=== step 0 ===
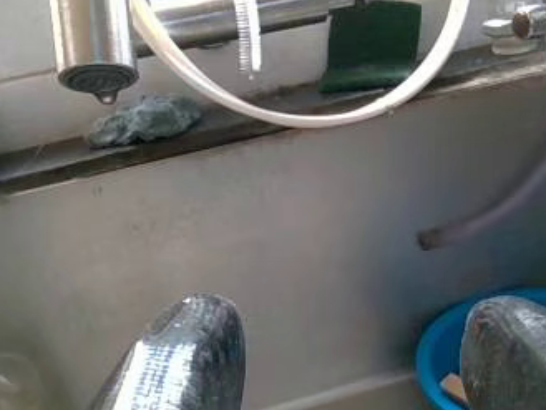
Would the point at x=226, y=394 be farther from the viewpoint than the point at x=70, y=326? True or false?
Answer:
False
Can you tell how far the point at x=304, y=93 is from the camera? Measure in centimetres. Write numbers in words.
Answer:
Forty-seven centimetres
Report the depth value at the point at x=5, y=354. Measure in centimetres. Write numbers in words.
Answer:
Forty-four centimetres
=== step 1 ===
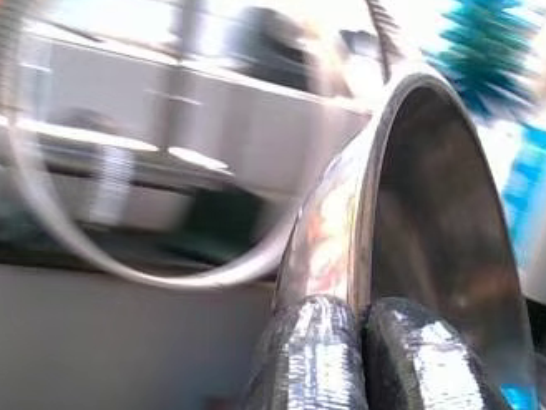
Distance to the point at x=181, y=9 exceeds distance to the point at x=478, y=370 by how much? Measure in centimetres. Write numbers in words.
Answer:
Forty-one centimetres
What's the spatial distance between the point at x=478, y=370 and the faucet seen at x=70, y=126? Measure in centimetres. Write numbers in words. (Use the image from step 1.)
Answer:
Forty-three centimetres
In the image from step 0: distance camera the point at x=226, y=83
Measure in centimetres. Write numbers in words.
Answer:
Forty-seven centimetres
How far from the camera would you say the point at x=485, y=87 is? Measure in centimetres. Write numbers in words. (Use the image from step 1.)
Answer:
Thirty-six centimetres
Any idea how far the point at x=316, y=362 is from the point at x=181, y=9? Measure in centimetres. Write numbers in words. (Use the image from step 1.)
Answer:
Forty-four centimetres
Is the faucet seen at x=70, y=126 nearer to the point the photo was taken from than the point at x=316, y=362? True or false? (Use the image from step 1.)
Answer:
False
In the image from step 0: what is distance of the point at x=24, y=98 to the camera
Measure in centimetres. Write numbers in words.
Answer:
Forty-six centimetres
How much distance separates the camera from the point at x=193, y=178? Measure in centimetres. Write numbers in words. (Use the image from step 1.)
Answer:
Forty-five centimetres
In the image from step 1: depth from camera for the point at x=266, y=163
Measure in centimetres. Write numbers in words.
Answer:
Fifty centimetres
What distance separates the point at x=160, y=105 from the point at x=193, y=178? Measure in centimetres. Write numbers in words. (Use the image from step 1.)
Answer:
Six centimetres
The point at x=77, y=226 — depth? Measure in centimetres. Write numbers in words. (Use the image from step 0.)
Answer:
Forty-two centimetres
